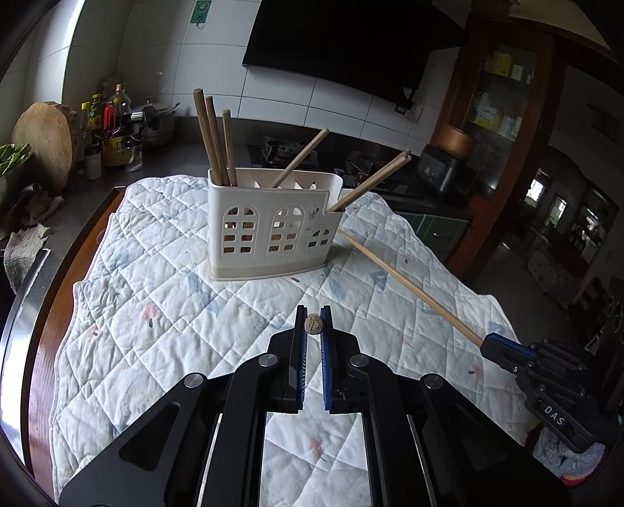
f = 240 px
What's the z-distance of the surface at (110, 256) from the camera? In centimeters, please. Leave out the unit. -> 29.0
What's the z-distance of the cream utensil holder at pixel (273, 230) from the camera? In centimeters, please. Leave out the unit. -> 30.8
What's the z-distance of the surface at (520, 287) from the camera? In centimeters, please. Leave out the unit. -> 147.0
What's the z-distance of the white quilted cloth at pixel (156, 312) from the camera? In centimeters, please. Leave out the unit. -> 25.1
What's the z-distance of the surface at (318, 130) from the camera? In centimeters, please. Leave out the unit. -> 110.9
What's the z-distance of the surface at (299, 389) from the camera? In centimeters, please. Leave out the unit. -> 7.0
